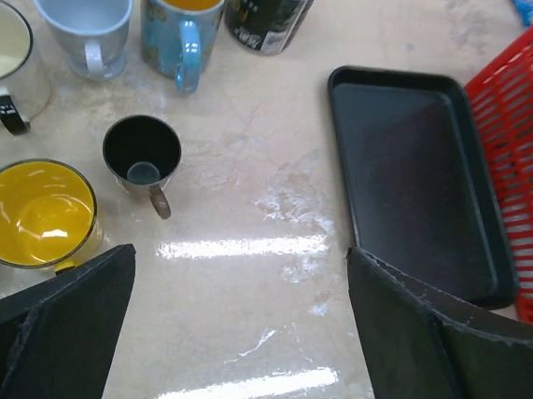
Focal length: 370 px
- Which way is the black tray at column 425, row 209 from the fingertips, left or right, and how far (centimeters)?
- right 23.7 centimetres
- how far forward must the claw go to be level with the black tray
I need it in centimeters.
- about 23.5 centimetres
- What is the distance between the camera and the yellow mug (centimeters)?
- about 33.8 centimetres
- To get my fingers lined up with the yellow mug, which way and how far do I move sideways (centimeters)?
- left 20.4 centimetres
